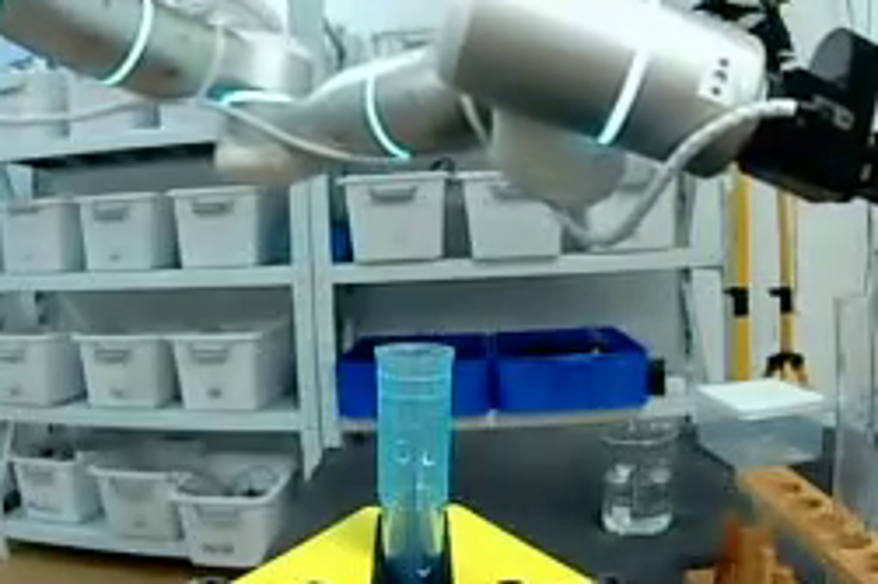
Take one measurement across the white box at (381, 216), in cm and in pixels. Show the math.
True size ≈ 25.4 cm
Edges: (348, 216), (442, 216)
Size in pixels = 442 - 348 = 94 px
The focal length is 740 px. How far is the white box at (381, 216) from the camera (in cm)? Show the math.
Distance from the camera = focal length × true size / size in pixels = 740 × 25.4 / 94 = 200.0 cm
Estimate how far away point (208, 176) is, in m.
2.486
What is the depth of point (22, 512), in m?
2.173
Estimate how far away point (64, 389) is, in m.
2.153
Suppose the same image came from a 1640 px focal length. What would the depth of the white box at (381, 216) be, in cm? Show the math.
Distance from the camera = focal length × true size / size in pixels = 1640 × 25.4 / 94 = 443.1 cm
